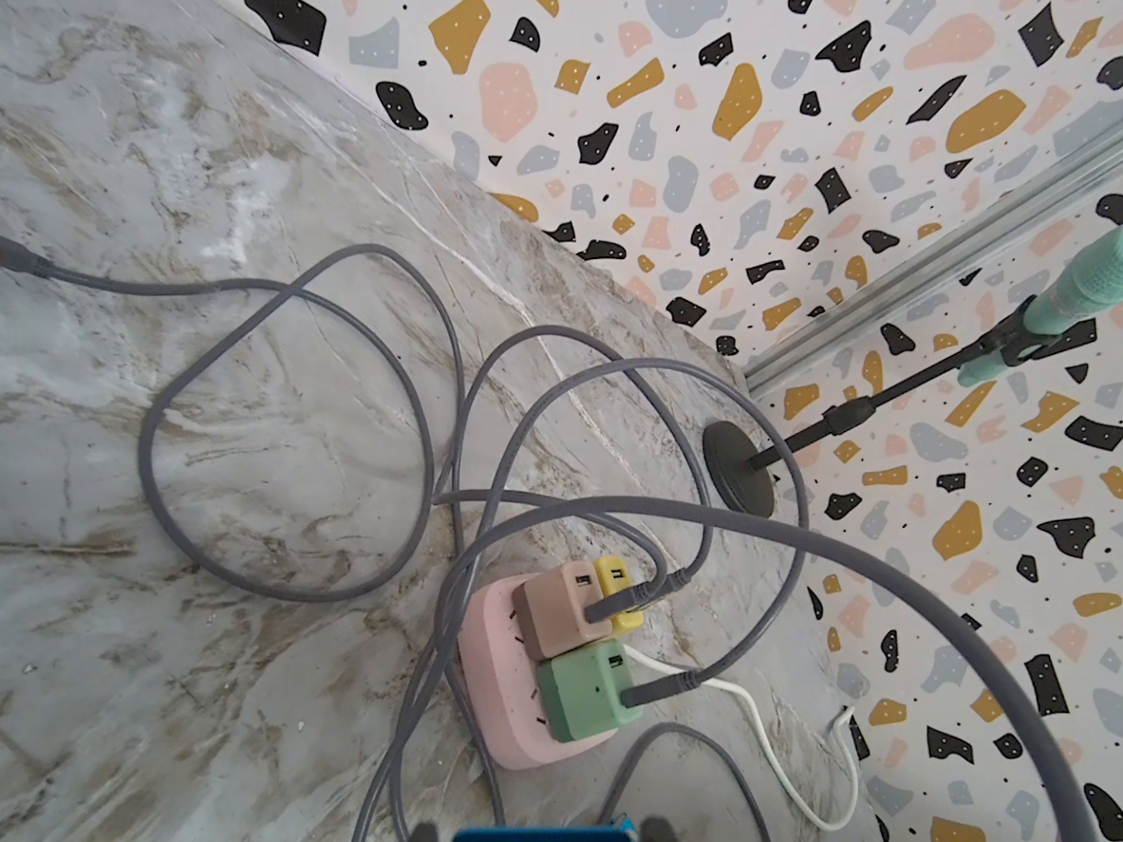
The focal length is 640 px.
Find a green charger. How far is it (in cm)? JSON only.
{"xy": [585, 678], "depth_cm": 33.1}
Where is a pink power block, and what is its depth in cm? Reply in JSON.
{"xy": [496, 666], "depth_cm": 33.5}
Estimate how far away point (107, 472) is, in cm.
27.0
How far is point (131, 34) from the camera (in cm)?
36.9
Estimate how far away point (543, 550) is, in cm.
44.2
